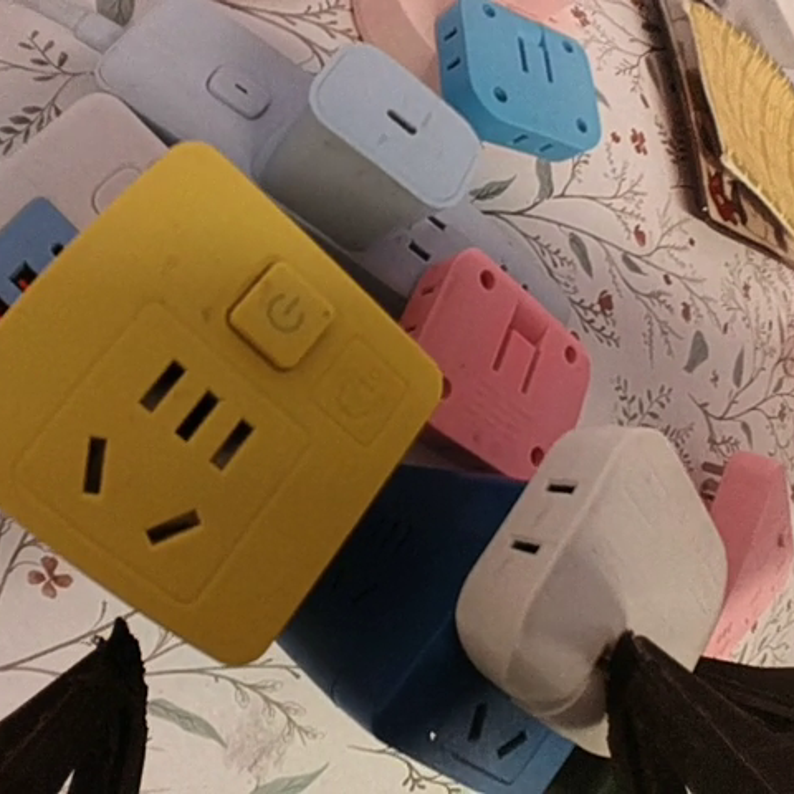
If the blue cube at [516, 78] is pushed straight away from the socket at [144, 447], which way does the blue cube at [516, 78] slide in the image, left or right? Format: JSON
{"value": "right"}
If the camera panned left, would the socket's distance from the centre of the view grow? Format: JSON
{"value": "no"}
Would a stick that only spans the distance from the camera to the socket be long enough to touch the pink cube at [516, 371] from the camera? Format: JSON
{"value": "no"}
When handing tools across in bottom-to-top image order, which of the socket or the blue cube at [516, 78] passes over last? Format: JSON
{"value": "the blue cube"}
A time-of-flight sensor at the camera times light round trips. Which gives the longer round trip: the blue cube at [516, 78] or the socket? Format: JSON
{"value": "the blue cube"}
